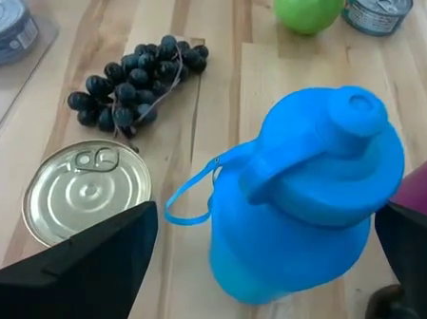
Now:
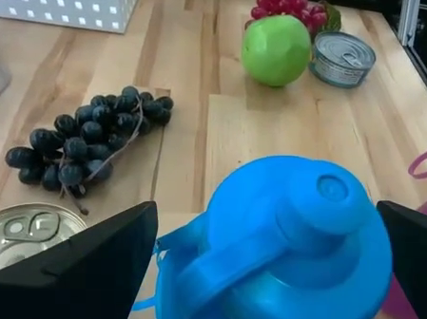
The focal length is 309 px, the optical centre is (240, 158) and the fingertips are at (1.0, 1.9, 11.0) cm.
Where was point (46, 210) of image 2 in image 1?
[106, 146]
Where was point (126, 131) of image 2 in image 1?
[167, 78]
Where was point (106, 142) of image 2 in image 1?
[151, 88]
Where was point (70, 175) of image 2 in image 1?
[123, 116]
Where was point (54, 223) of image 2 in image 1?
[114, 157]
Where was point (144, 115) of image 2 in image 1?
[183, 62]
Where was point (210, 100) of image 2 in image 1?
[243, 48]
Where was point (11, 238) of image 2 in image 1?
[82, 168]
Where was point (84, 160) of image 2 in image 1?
[133, 104]
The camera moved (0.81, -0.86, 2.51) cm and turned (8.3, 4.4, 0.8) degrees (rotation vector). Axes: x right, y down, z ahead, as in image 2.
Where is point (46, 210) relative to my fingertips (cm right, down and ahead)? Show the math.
Match in image 1: (106, 146)
Lens distortion: small, but there's too little parallax to triangulate reliably
Estimated depth ≈ 20.3 cm
Right of the camera ≈ -12.9 cm
Down from the camera ≈ 3.4 cm
Offset = (right, down, depth) - fingertips = (-12.9, 3.4, 20.3) - (1.0, 1.9, 11.0) = (-13.9, 1.5, 9.3) cm
Is that point where the fingertips would close? no
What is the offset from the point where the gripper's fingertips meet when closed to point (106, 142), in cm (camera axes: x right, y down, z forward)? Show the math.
Match in image 1: (151, 88)
Lens distortion: small
With the camera's turn undone = (151, 88) rotated by (-8.3, -4.4, -0.8) degrees = (126, 134)
Shift in x = 126 - 106 = 20 px
Pixels from centre = 126 - 240 = -114 px
Depth = (focal length · move right - pixels from centre · move ahead) / shift = (309 · 0.81 - (-114) · 2.51) / 20 = (250.29 - (-286.14)) / 20 = 536.43 / 20 = 26.8 cm
Right of the camera = (x - centre x) · depth / focal length = (106 - 240) · 26.8 / 309 = -11.6 cm
Down from the camera = (y - centre y) · depth / focal length = (142 - 158) · 26.8 / 309 = -1.4 cm
Offset = (right, down, depth) - fingertips = (-11.6, -1.4, 26.8) - (1.0, 1.9, 11.0) = (-12.6, -3.3, 15.8) cm
Is that point where the fingertips would close? no
